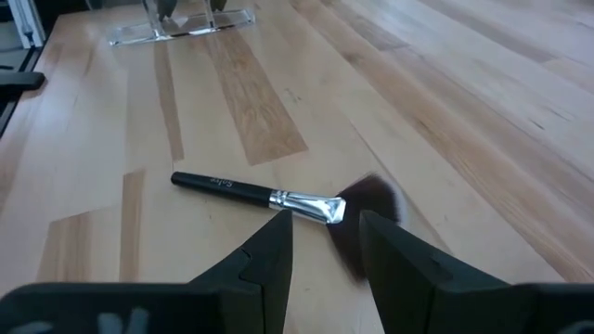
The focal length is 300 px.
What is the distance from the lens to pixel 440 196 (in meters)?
0.19

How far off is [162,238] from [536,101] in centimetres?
31.5

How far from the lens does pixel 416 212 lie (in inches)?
7.26

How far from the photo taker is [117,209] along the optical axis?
19.3cm

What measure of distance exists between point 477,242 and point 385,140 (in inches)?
3.71

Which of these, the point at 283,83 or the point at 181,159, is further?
the point at 283,83

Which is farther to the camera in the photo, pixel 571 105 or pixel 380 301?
pixel 571 105

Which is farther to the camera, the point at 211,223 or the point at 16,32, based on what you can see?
the point at 16,32

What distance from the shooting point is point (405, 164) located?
0.696 ft

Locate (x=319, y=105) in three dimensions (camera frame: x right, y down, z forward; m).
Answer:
(0.019, -0.055, 0.264)

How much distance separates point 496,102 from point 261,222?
22.7cm

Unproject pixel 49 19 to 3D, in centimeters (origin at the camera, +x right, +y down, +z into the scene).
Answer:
(-33.9, -20.3, 40.8)

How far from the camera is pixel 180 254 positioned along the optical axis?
0.17 metres

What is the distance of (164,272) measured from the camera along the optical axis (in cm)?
16.3

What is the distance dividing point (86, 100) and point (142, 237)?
0.18m

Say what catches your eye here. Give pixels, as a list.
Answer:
- clear tray (181, 27)

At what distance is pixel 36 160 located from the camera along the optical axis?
0.738 ft

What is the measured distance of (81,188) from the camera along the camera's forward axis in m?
0.20
